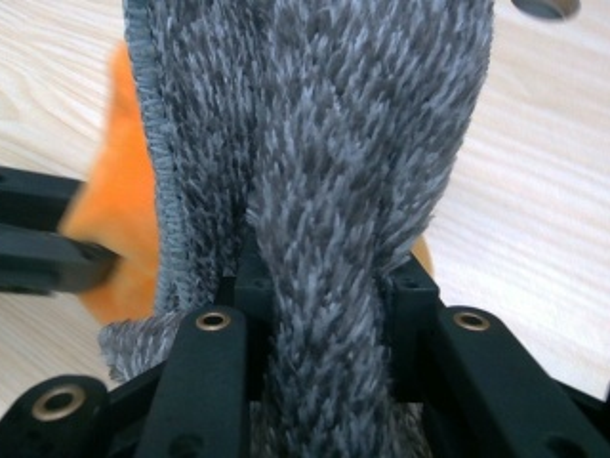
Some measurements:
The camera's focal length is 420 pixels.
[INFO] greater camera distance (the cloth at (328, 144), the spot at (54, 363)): spot at (54, 363)
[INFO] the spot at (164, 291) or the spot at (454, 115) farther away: spot at (164, 291)
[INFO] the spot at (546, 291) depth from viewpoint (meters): 0.214
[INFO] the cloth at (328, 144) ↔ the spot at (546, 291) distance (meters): 0.188
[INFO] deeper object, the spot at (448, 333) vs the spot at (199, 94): spot at (199, 94)
